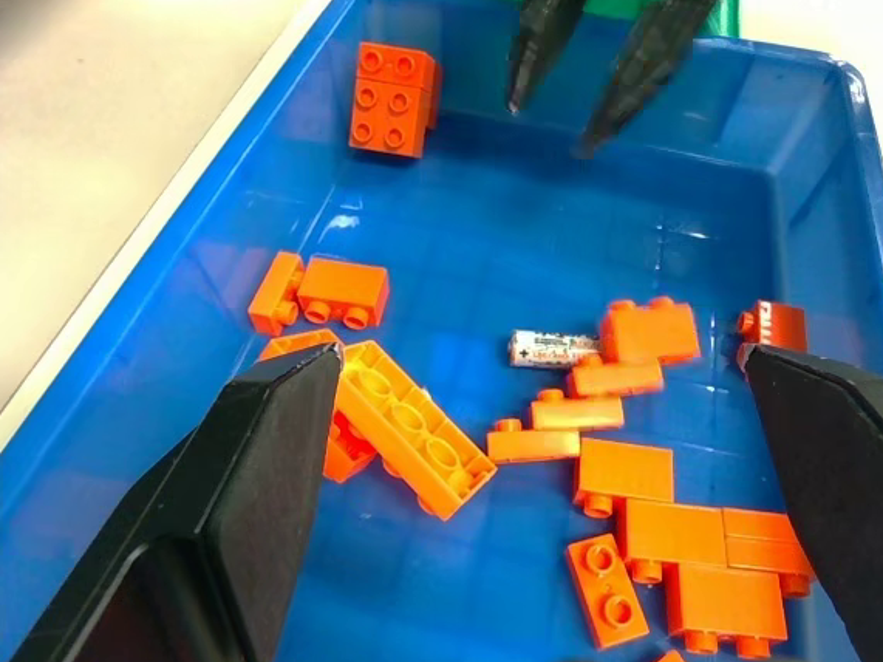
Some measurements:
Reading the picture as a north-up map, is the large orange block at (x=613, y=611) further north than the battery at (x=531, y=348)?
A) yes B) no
B
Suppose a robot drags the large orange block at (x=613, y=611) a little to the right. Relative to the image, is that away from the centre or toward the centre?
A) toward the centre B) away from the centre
B
